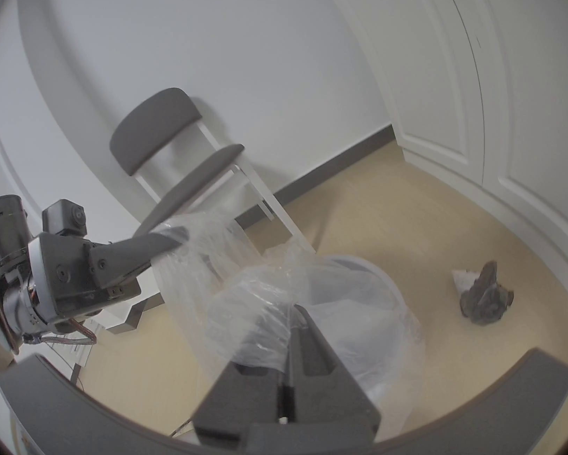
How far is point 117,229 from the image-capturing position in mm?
630

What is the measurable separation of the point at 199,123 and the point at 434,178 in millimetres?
930

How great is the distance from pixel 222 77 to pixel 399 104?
0.69 m

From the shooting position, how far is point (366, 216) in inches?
24.21

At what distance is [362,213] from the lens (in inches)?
25.07

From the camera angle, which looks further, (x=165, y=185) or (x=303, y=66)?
(x=165, y=185)

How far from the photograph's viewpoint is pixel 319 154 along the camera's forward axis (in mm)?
840

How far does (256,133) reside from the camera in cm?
74.4

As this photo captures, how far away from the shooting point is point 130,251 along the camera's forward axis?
96 millimetres

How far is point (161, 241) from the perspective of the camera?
0.347ft

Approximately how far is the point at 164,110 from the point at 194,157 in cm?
26.8

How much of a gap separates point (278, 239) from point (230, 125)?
1.820 ft

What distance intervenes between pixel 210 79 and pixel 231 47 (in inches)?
6.32

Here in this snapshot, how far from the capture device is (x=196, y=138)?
28.31 inches

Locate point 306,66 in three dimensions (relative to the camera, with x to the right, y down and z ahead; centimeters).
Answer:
(9.7, -66.9, 58.7)

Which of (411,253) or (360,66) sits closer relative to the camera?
(411,253)

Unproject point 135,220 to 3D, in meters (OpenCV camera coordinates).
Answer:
(-0.614, -0.017, 0.617)

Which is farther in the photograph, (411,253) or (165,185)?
(165,185)

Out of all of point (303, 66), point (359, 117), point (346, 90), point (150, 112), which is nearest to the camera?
point (150, 112)

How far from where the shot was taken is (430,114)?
35.8 cm

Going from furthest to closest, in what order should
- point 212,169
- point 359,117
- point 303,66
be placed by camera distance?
point 359,117
point 303,66
point 212,169

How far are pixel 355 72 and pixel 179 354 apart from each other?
57.55 inches

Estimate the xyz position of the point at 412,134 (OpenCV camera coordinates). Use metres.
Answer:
(0.452, -0.315, 0.502)
